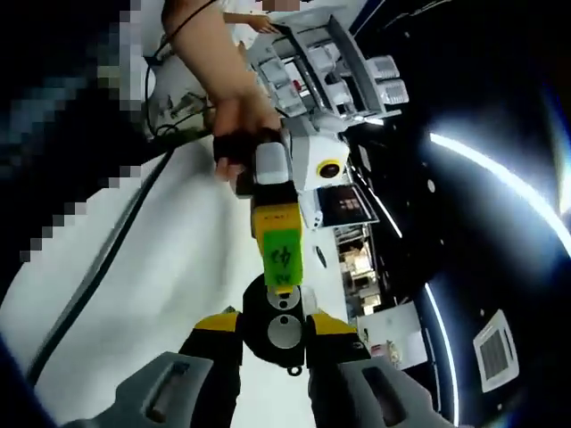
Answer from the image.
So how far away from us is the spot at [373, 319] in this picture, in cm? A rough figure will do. 404 centimeters
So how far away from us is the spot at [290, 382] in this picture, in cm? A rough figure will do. 21 centimeters
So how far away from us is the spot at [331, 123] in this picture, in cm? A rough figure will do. 16 centimeters
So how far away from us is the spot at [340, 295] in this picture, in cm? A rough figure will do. 96 centimeters
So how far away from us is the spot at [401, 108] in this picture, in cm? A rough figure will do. 225 centimeters
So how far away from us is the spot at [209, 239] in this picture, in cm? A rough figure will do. 18 centimeters
